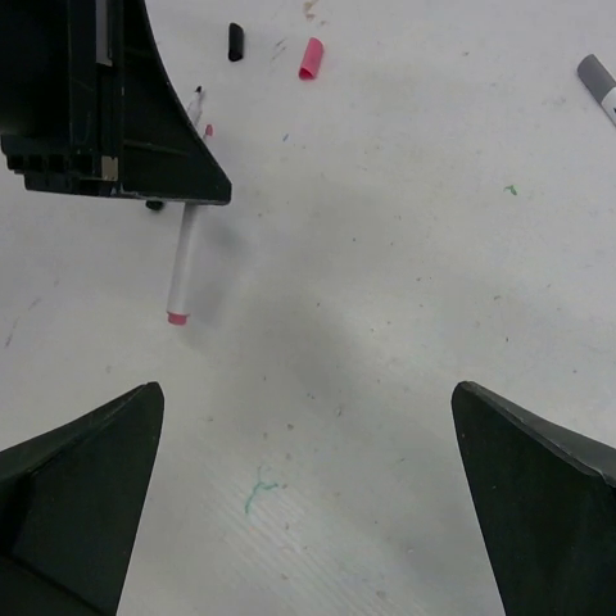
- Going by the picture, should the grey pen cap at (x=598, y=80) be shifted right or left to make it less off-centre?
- Left
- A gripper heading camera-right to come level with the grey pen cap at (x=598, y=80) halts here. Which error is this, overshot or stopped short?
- Stopped short
